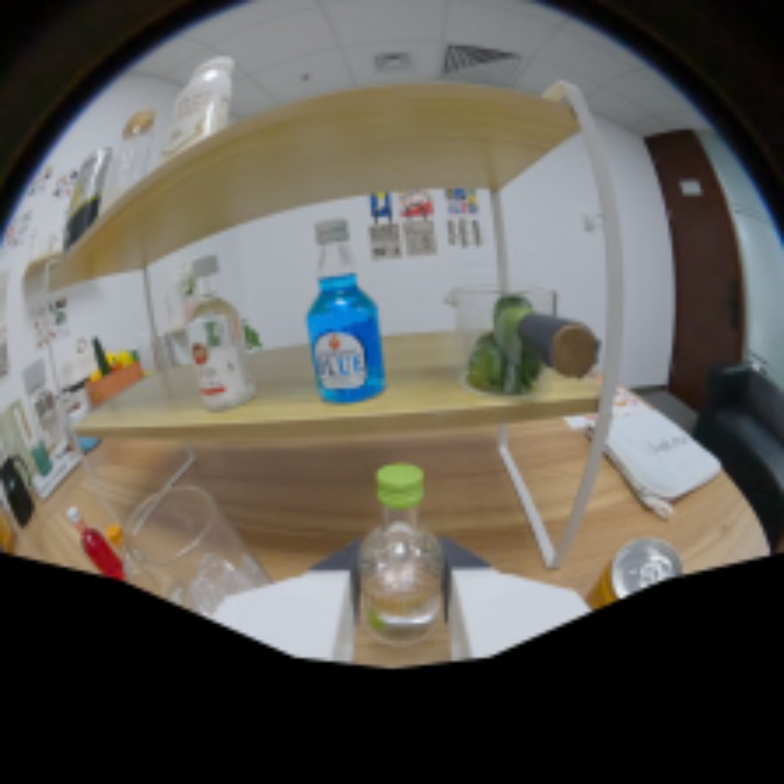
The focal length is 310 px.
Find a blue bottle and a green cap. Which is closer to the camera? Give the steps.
Blue bottle: pixel (344, 327), depth ≈ 14.9 cm
Green cap: pixel (400, 484), depth ≈ 9.7 cm
Depths: 9.7 < 14.9
Closer: green cap
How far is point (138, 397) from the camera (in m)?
0.237
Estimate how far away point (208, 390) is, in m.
0.166
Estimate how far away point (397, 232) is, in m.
1.724
